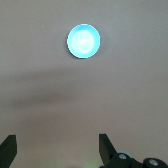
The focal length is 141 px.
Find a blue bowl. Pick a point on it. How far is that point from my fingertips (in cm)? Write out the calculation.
Where the fingertips would meet: pixel (58, 136), depth ≈ 16.4 cm
Blue bowl: pixel (83, 40), depth ≈ 53.8 cm
Forward = object depth - fingertip depth = 53.8 - 16.4 = 37.4 cm
Right of the fingertips ≈ 7.5 cm
Down from the fingertips ≈ -23.1 cm
Distance = √(forward² + right² + down²) = √(37.4² + 7.5² + (-23.1)²) = 44.6 cm
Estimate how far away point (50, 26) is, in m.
0.54
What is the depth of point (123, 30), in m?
0.53
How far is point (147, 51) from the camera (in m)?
0.54
